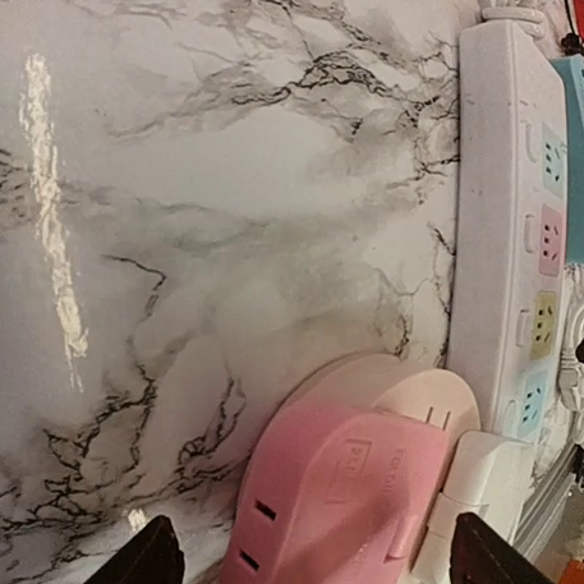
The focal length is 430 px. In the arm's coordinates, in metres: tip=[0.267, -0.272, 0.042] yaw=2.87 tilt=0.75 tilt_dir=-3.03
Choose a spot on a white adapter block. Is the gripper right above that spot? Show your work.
White adapter block: at (511, 242)
Where the gripper would land: (312, 537)
Offset right in the picture ≈ 0.113 m
Offset up in the picture ≈ 0.069 m
Picture right, in the arm's axes = (cos(yaw), sin(yaw)) = (cos(2.87), sin(2.87)) = (-0.963, 0.268)
Picture up, in the arm's axes = (-sin(yaw), cos(yaw)) = (-0.268, -0.963)
Move = offset right × picture right + offset up × picture up = 0.113 × (-0.963, 0.268) + 0.069 × (-0.268, -0.963) = (-0.127, -0.036) m
Target = tip + move = (0.267, -0.272) + (-0.127, -0.036) = (0.140, -0.308) m
Length of the move = √((-0.127)² + (-0.036)²) = 0.132 m
Lined up (within 0.02 m)? 0.132 ≥ 0.02, so no
